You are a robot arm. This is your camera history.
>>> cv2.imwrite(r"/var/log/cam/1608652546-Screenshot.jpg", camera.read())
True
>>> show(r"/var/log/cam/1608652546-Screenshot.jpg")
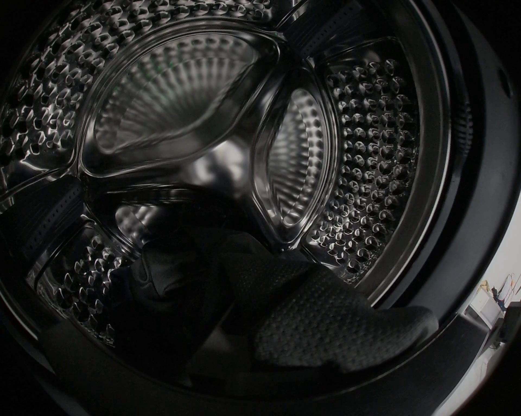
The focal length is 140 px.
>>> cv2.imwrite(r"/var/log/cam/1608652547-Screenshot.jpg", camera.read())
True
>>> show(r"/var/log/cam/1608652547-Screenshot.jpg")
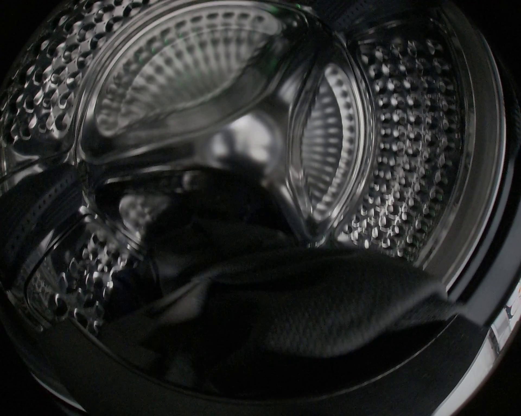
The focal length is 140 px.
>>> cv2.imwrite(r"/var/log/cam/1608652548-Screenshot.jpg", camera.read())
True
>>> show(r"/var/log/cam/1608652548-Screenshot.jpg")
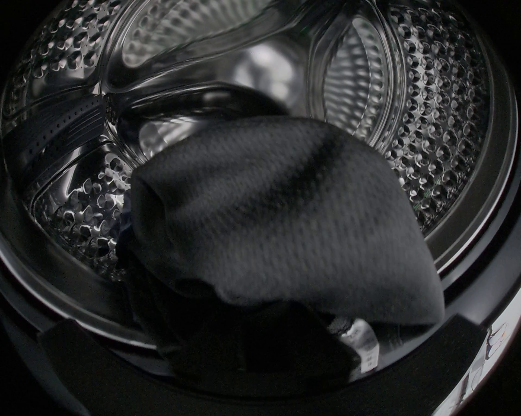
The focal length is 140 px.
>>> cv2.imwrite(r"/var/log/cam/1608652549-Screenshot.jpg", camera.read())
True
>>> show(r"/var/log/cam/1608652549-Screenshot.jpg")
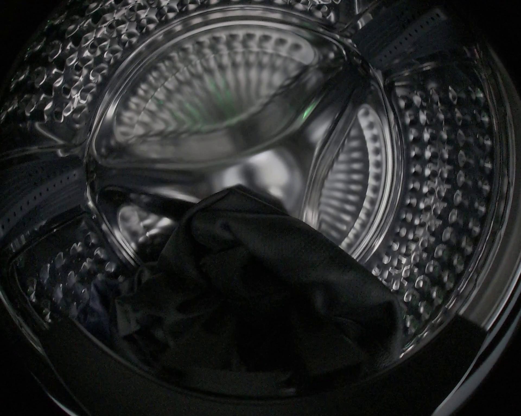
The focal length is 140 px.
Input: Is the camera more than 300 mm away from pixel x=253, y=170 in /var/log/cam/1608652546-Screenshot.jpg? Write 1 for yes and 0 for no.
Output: 0
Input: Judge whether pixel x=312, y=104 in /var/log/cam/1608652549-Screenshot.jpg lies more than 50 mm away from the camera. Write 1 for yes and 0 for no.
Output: 1
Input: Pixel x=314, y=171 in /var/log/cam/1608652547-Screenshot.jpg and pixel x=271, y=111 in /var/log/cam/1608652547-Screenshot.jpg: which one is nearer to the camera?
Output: pixel x=271, y=111 in /var/log/cam/1608652547-Screenshot.jpg
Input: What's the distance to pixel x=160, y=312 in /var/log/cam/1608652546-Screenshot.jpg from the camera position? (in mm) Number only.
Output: 107
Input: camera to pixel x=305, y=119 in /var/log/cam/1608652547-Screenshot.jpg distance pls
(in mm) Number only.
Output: 157
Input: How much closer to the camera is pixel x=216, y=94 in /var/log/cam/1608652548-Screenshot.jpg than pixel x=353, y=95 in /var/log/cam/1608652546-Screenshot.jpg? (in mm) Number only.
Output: 56
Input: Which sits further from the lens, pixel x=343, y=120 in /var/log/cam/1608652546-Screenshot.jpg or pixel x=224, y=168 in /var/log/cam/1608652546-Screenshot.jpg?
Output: pixel x=343, y=120 in /var/log/cam/1608652546-Screenshot.jpg
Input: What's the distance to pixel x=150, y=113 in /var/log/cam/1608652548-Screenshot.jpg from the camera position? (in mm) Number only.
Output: 134
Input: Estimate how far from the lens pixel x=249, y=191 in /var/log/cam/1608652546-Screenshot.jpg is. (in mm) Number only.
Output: 225
